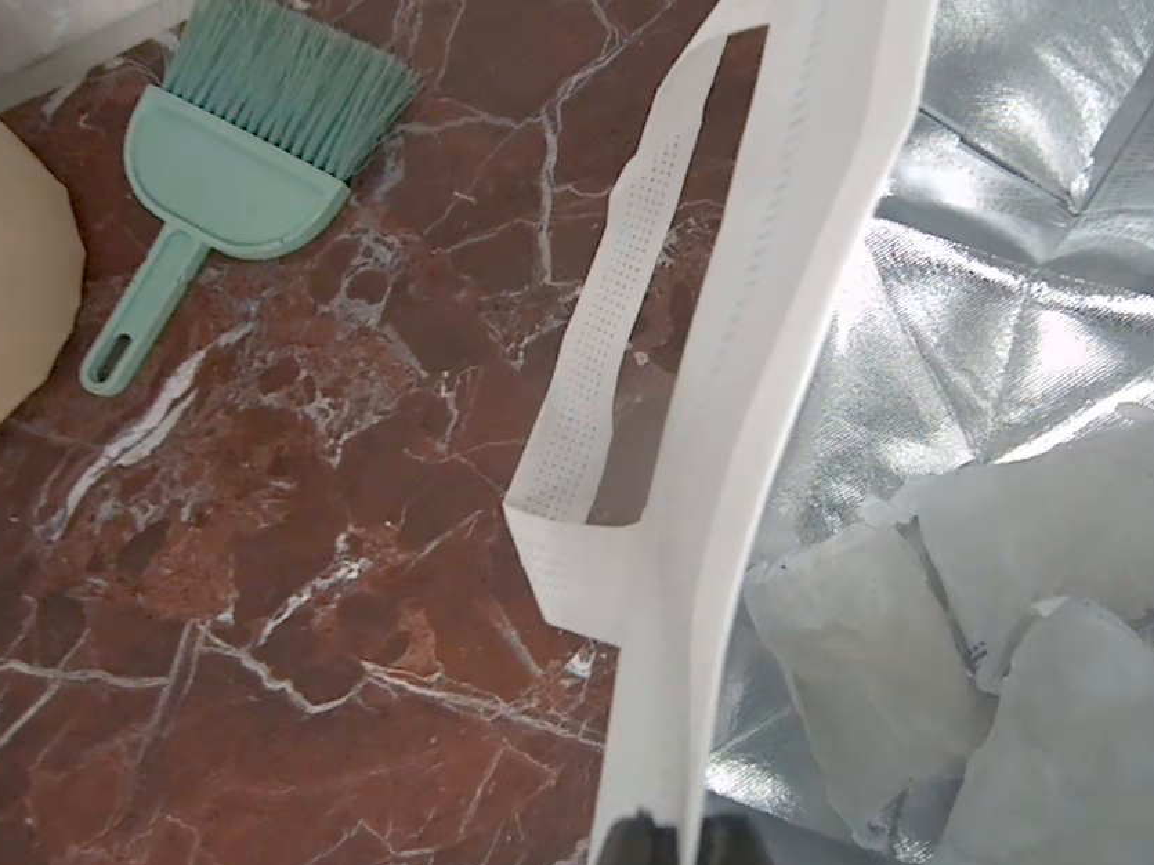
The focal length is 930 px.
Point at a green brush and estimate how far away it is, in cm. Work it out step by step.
Location: (268, 115)
Endpoints: (113, 394), (318, 22)
Size in the image = √((318 - 113)² + (394 - 22)²) = 425 px
Physical size ≈ 19.0 cm
Distance = focal length · physical size / size in the image = 930 · 19.0 / 425 = 41.6 cm
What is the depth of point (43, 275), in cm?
41.2
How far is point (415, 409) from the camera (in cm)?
40.9
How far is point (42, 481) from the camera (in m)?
0.422
